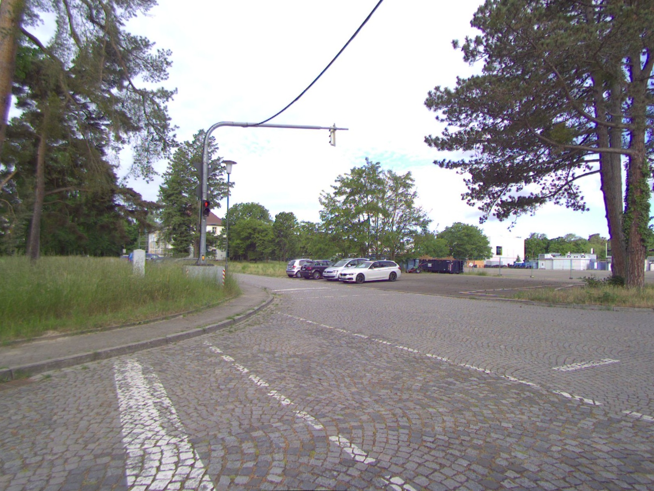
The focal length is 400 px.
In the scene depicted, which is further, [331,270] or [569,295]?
[331,270]

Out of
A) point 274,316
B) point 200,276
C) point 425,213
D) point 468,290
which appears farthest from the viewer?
point 425,213

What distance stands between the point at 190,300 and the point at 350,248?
25.5 metres

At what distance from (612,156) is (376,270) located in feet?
45.6

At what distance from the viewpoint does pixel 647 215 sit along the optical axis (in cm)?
1781

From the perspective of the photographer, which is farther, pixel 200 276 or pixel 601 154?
pixel 601 154

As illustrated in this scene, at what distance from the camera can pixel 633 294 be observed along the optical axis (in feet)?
49.2

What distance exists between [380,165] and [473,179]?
16756 millimetres

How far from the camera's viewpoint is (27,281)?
8061mm

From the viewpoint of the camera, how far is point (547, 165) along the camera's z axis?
24.3m

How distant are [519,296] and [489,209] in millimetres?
10189

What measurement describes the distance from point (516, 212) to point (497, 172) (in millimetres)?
4158

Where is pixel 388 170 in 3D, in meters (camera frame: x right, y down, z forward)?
(6.13, -7.27, 40.71)

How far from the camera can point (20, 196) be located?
6186cm

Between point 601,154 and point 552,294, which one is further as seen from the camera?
point 601,154

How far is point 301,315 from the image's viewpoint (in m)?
10.7

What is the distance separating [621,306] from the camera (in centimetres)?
1413

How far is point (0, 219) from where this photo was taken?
5873 cm

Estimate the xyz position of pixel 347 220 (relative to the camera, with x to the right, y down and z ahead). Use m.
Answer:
(1.75, -2.16, 35.94)

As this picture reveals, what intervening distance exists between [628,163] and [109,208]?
2952cm

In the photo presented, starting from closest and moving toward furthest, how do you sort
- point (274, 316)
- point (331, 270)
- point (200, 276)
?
1. point (274, 316)
2. point (200, 276)
3. point (331, 270)

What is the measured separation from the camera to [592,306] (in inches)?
558

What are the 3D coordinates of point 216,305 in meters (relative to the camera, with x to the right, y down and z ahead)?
(-3.34, 1.72, 11.98)
